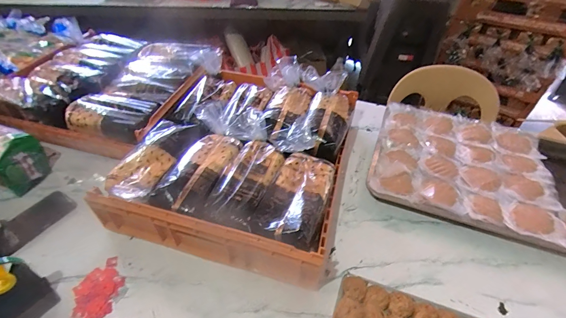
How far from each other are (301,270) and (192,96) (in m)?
0.558

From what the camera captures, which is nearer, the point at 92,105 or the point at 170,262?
the point at 170,262

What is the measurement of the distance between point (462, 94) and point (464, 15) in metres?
0.840

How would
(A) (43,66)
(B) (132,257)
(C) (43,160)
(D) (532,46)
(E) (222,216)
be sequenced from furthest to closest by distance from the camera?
1. (D) (532,46)
2. (A) (43,66)
3. (C) (43,160)
4. (B) (132,257)
5. (E) (222,216)

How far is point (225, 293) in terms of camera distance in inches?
23.02

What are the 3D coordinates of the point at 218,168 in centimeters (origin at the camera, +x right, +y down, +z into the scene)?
(-14.2, 2.2, 66.6)

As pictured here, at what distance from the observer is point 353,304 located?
1.817ft

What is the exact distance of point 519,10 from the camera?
149.2 centimetres

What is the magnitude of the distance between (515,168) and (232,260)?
2.436 feet

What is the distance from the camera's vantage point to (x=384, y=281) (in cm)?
61.0

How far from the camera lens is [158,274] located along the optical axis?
61.4 cm

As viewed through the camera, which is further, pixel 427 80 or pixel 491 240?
pixel 427 80

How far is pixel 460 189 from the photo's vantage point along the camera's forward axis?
0.732 metres

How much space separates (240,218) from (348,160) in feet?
1.319

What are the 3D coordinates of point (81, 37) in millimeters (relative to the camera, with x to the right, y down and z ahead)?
(-733, -442, 1108)

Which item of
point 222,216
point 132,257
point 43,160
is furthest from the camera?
point 43,160

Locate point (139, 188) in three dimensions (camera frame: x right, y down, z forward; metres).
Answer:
(-0.283, 0.059, 0.598)

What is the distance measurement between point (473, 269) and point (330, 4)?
5.996 ft

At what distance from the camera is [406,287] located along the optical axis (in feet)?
1.969

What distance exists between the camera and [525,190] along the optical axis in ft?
2.393

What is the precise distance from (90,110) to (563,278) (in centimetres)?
116.9

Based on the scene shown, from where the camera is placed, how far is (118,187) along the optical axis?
0.591m

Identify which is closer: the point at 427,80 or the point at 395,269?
the point at 395,269
